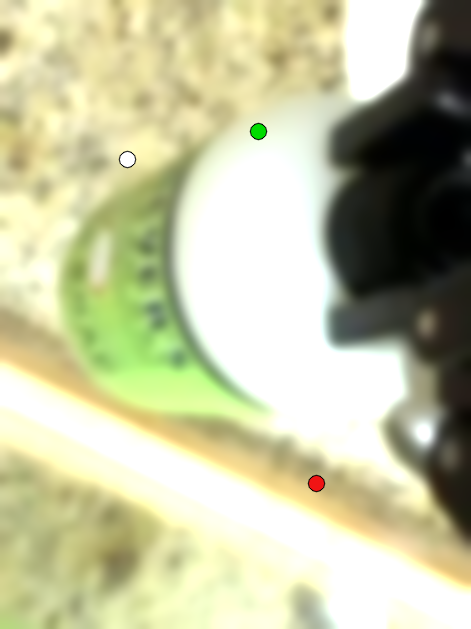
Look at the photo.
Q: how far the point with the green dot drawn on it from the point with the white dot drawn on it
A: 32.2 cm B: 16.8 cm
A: A
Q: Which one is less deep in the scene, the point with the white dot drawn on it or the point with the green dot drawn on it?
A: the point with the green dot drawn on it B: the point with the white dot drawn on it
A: A
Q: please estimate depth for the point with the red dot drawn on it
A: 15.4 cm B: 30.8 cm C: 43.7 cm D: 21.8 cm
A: C
